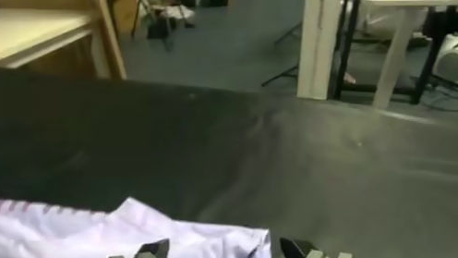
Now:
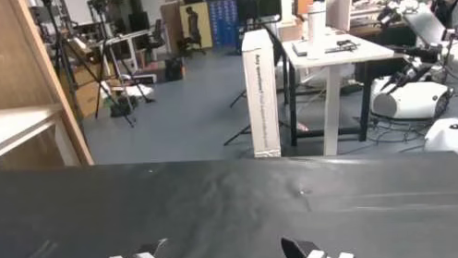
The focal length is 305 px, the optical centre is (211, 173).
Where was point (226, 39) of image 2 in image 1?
out of view
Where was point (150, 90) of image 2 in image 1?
[191, 13]
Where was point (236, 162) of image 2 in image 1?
[289, 99]
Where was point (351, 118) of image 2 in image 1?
[408, 77]
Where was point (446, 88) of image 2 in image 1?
out of view
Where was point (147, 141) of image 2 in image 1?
[182, 68]
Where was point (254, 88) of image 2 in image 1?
[312, 23]
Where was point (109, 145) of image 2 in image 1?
[143, 67]
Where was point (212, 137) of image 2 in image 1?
[251, 75]
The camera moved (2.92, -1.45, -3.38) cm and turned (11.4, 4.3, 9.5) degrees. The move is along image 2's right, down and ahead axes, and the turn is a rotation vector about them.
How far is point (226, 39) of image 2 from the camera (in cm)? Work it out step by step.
In image 1: out of view, so can't triangulate
Depth by eye: about 685.1 cm
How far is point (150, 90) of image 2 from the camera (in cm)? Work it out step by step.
In image 1: (191, 13)
Lens distortion: small
Corrected for the turn = (191, 13) rotated by (-11.4, -4.3, -9.5) degrees = (151, 89)
Shift in x = 151 - 150 = 1 px, too small to triangulate
Depth by eye: about 457.9 cm
